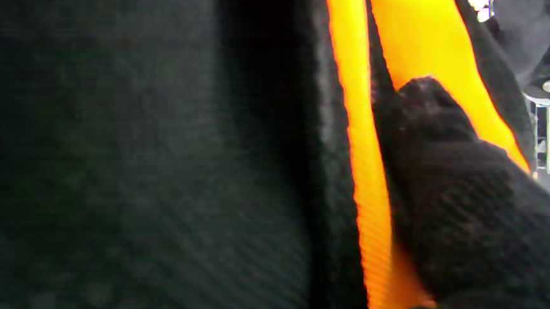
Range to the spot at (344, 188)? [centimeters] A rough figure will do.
The spot at (344, 188) sits about 8 cm away.
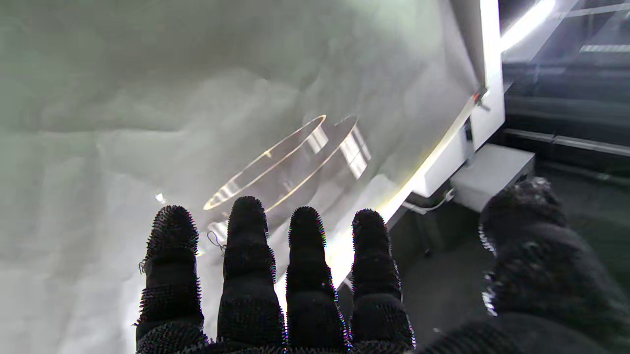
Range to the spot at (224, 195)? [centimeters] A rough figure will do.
The spot at (224, 195) sits about 61 cm away.
